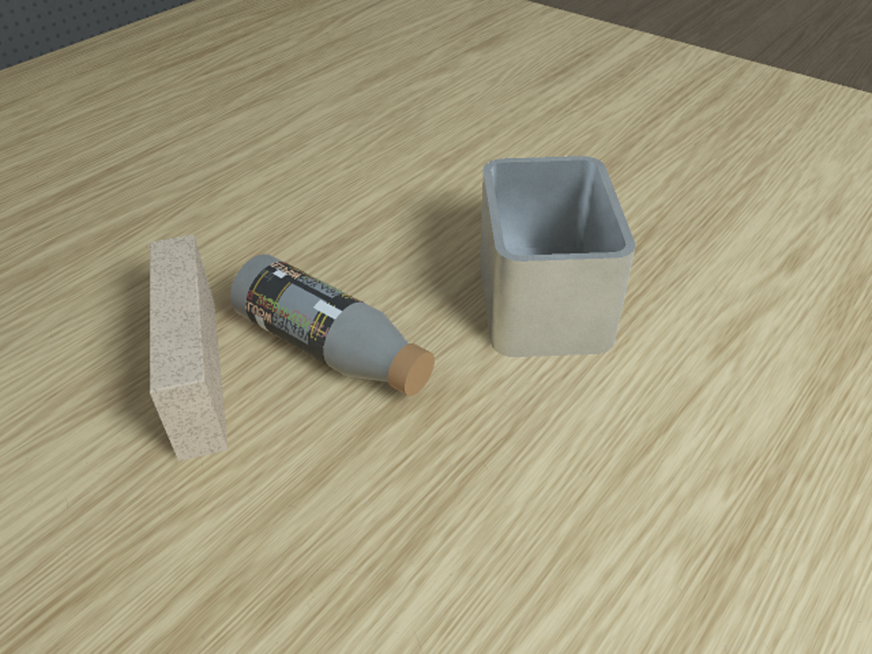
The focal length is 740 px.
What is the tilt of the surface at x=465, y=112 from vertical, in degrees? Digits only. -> 90
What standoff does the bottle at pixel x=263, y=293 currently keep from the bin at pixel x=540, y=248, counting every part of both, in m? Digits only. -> 0.051
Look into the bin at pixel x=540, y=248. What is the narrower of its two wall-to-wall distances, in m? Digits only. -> 0.074
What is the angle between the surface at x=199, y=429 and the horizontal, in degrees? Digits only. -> 90
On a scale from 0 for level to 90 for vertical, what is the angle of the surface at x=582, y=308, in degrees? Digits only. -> 90
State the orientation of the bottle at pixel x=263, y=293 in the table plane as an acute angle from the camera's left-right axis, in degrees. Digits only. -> 37
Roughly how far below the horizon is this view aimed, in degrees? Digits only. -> 44
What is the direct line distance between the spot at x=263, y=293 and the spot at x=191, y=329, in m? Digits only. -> 0.066
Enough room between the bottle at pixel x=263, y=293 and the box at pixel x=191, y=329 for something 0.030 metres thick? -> No
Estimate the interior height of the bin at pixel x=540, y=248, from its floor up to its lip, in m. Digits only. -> 0.076
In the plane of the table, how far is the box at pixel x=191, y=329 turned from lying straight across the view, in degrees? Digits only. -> 74
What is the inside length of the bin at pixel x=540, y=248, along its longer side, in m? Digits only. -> 0.105
